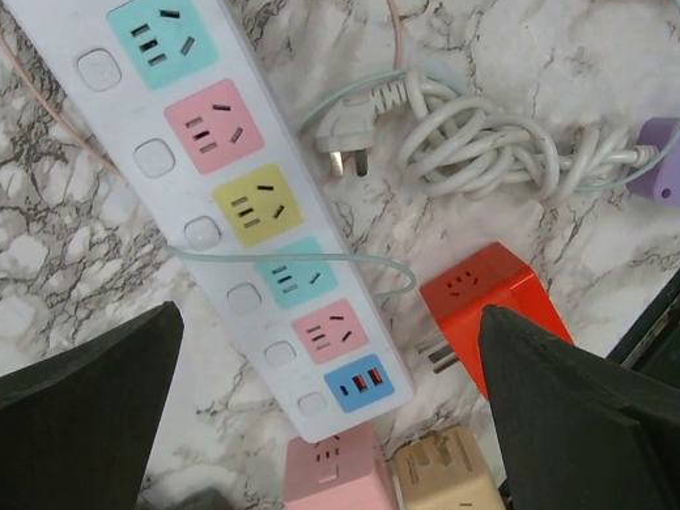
Operator: Find the real distance, not the image one, between pixel (440,208) and pixel (666,395). Answer in a sentence.
Robot: The direct distance between pixel (440,208) and pixel (666,395) works out to 0.239m.
Operator: Depth-wise, which is further back, pixel (438,148) or pixel (42,300)? Answer in a sentence.
Robot: Between pixel (42,300) and pixel (438,148), the one that lies farther from the camera is pixel (42,300).
Operator: Along the viewing direction, how far away is pixel (279,277)? Answer in a sentence.
Robot: By my estimate, pixel (279,277) is 0.268m from the camera.
